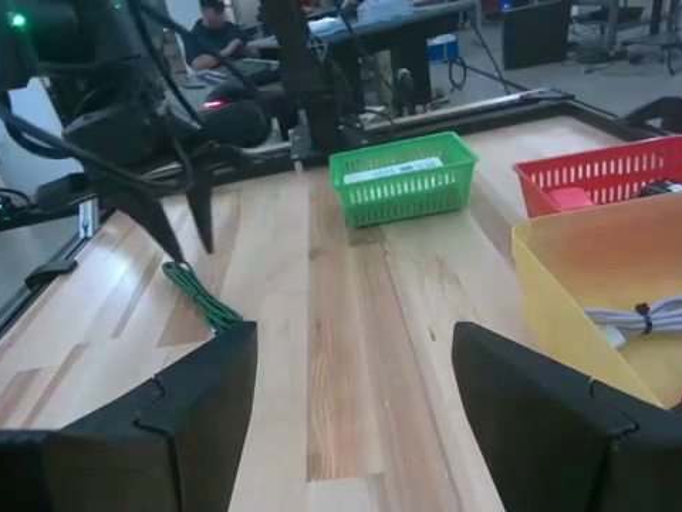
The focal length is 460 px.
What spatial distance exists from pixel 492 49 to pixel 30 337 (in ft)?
16.567

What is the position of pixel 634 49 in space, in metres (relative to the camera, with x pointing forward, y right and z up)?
(3.978, 2.437, 1.723)

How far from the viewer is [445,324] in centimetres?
35.0

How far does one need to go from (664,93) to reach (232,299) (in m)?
3.796

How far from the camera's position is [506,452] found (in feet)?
0.278

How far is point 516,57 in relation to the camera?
14.826ft

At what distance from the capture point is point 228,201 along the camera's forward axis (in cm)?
66.6

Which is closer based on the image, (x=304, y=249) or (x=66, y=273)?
(x=304, y=249)

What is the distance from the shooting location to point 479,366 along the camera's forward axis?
0.094 metres

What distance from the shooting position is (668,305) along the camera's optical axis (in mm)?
306

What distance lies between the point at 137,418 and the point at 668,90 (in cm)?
410.9

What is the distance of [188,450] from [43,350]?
44.2 cm

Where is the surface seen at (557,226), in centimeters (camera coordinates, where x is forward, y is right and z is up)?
(32.6, 14.8, 2.0)

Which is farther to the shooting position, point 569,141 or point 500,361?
point 569,141

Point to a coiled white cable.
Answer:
[652, 316]

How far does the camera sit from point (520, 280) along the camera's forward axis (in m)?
0.328

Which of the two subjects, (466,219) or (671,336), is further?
(466,219)

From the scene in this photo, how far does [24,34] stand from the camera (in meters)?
0.259
